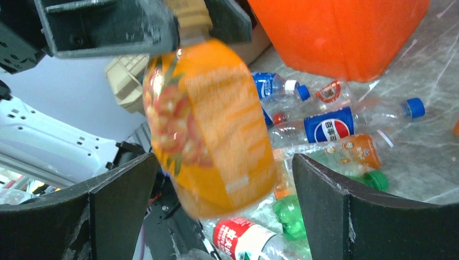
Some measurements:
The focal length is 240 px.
Distance check: which is farther from the gripper's fingertips, the Pepsi bottle at 376,114 or the green bottle at 286,207?
=> Pepsi bottle
The green bottle at 286,207 is the target. Which way does the orange juice bottle at 211,144 have to move in the image to reach it, right or left?
=> right
Is the green bottle at 286,207 down or up from the orange juice bottle at 211,144, going by the image?
=> down
does moving the orange juice bottle at 211,144 to the green bottle at 286,207 mean bringing it closer to the camera or farther from the camera?
=> farther
